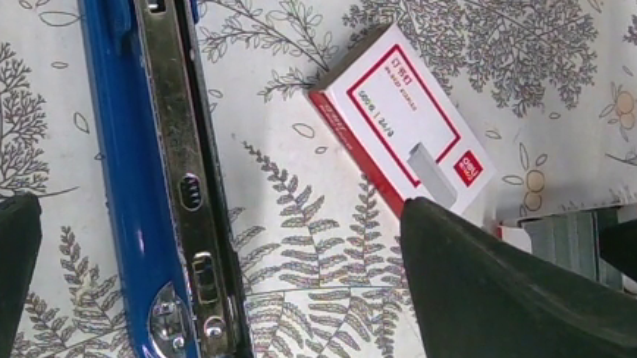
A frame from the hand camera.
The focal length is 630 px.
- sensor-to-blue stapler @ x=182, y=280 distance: 7 inches
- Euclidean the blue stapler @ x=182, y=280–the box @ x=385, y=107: 4 inches
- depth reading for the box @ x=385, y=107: 8 inches
